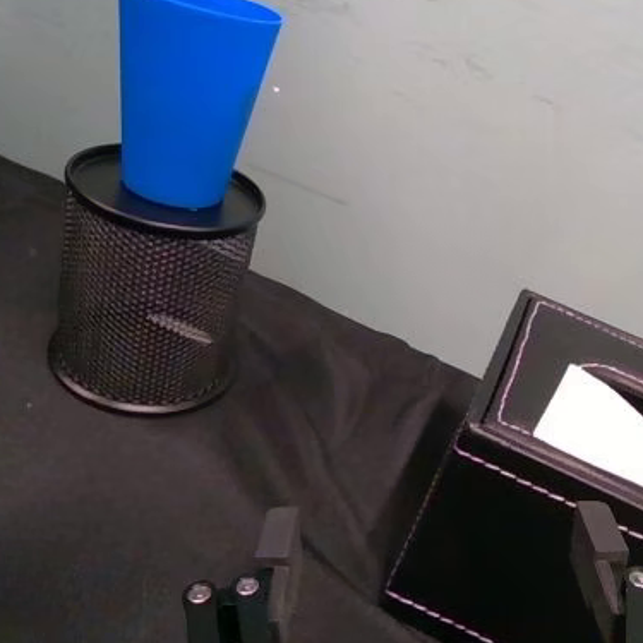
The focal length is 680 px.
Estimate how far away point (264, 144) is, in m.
0.728
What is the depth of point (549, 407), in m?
0.244
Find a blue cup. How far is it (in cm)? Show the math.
Position in the image: (196, 45)
Edge pixels: (120, 73), (250, 116)
Span in the image = √((250 − 120)² + (116 − 73)²) = 137 px
Physical span ≈ 5.2 cm
Distance = focal length × physical span / span in the image = 680 × 5.2 / 137 = 25.8 cm
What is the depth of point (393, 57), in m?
0.650
